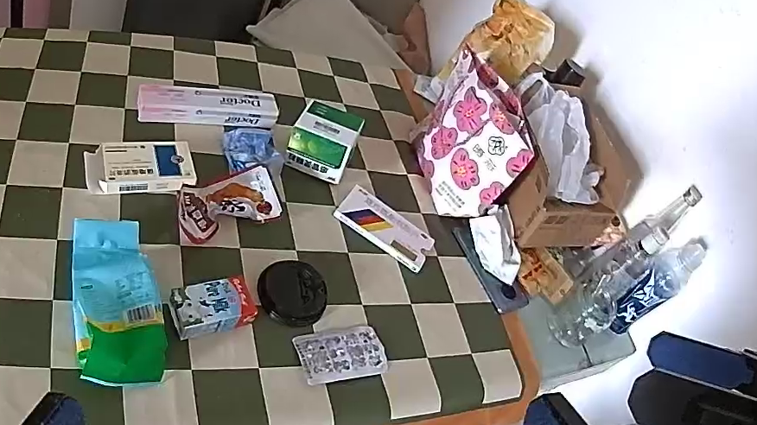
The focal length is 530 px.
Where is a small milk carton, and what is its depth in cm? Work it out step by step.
Position in the image: (213, 309)
Endpoints: (171, 316), (255, 299)
Span in pixels = sqrt((255 - 171)^2 + (316 - 299)^2) = 86 px
Real span: about 9.5 cm
Distance from the camera = focal length * real span / span in pixels = 530 * 9.5 / 86 = 58.5 cm
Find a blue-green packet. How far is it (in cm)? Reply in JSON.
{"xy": [117, 299], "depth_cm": 51.9}
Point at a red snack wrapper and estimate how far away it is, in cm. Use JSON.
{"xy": [230, 204], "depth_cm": 68.1}
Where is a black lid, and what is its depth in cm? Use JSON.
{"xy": [292, 292], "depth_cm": 63.4}
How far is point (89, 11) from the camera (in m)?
1.457
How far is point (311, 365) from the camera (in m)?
0.592
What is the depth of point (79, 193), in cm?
61.7
